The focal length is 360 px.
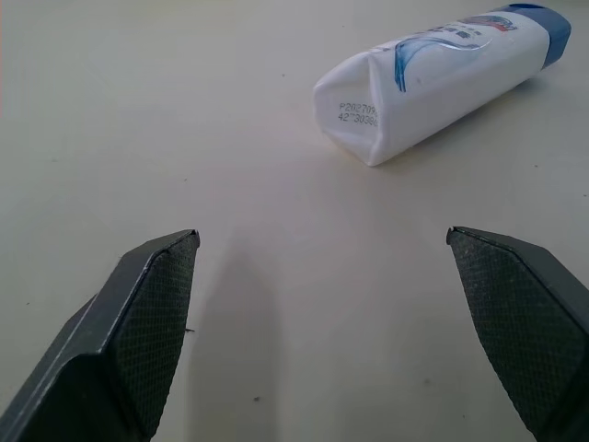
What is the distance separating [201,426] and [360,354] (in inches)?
1.70

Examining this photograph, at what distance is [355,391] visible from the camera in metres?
0.09

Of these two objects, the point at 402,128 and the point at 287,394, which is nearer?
the point at 287,394

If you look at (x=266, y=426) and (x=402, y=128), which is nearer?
(x=266, y=426)

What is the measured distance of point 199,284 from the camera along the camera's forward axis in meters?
0.11

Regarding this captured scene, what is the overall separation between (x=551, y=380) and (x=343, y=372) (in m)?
0.05

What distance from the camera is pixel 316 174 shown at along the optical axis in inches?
5.82

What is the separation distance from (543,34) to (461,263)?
144mm

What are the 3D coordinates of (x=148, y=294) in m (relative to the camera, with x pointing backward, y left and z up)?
(-0.068, 0.026, -0.014)

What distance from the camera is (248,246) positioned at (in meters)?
0.12

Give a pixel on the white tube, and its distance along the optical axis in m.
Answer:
[433,82], 0.138 m

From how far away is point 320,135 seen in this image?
0.17 m

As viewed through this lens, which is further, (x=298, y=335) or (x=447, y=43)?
(x=447, y=43)

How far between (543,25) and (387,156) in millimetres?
107

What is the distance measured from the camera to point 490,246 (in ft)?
0.27

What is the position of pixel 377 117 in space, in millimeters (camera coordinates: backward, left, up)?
(-134, -33, 38)

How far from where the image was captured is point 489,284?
3.21 inches

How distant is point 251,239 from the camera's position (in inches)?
4.89
